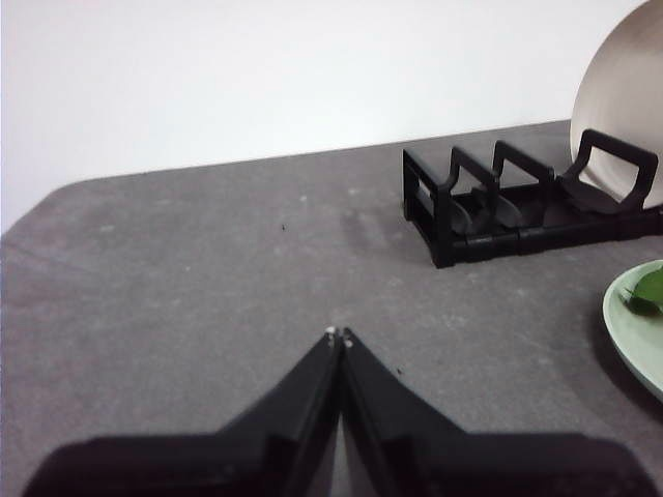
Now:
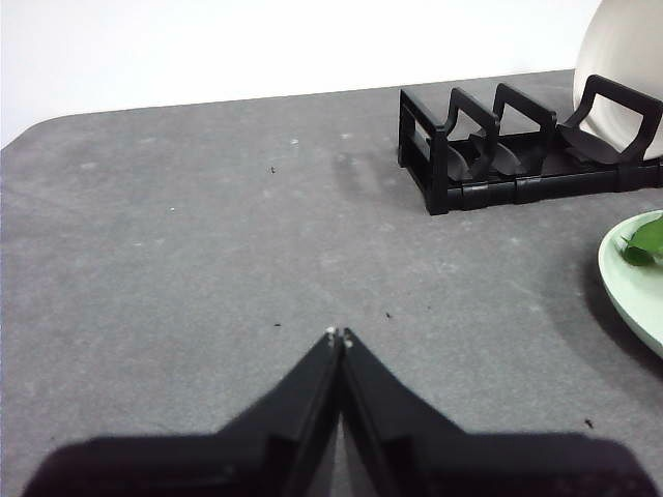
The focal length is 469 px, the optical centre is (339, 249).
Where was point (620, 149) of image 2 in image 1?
[619, 199]
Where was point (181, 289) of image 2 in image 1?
[196, 349]
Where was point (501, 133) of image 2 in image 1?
[502, 185]
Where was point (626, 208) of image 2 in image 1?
[629, 257]
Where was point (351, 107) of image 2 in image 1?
[357, 163]
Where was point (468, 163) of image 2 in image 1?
[471, 216]
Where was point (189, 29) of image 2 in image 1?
[203, 97]
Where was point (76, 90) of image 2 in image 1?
[96, 156]
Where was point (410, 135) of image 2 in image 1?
[414, 191]
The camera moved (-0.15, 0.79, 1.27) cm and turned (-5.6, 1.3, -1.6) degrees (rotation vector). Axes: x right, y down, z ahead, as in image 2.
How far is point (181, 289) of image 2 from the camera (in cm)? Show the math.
Same point in image 1: (196, 349)
Lens distortion: small
With the camera's turn undone = (196, 349) rotated by (5.6, -1.3, 1.6) degrees = (185, 298)
Disparity in y = 298 − 289 = 9 px, too small to triangulate
Depth ≈ 34.1 cm
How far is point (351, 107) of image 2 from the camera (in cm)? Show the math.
Same point in image 1: (357, 163)
Lens distortion: small
With the camera's turn undone = (357, 163) rotated by (5.6, -1.3, 1.6) degrees = (350, 115)
Disparity in y = 115 − 107 = 8 px, too small to triangulate
Depth ≈ 67.4 cm
